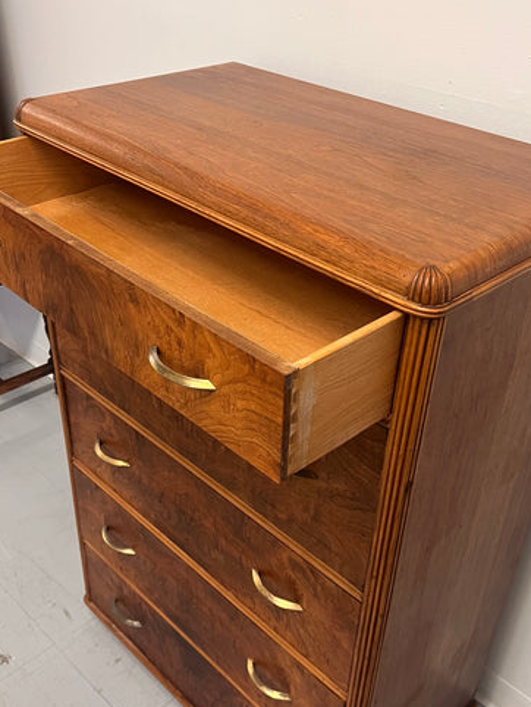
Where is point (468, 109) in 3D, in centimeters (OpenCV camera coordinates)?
(27, -32, 100)

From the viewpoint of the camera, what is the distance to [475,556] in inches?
38.8

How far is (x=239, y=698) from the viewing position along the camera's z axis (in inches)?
45.5

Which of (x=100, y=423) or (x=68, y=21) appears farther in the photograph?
(x=68, y=21)

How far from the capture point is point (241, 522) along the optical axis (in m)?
0.95

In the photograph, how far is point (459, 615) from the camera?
3.44 ft

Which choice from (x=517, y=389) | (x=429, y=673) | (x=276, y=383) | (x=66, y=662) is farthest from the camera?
(x=66, y=662)

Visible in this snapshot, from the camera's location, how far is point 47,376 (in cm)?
221

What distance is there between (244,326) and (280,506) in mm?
237

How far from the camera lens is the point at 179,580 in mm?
1147

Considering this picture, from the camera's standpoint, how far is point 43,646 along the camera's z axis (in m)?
1.45

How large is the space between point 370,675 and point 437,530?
0.67 ft

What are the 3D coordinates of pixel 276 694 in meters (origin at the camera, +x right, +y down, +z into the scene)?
(0.02, 0.48, 1.03)

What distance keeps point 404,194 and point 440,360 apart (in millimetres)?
194

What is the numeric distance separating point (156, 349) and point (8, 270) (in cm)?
27

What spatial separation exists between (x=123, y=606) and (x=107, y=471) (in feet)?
1.08

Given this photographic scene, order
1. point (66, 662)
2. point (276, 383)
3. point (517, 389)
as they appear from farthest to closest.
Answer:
point (66, 662) > point (517, 389) > point (276, 383)

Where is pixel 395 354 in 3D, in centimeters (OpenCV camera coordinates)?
(11, 0, 65)

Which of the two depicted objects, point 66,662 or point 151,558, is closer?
point 151,558

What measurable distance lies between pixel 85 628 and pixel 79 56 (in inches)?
46.0

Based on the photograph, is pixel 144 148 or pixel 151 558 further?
pixel 151 558

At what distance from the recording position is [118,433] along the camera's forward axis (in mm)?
1112

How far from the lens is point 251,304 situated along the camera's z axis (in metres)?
0.81
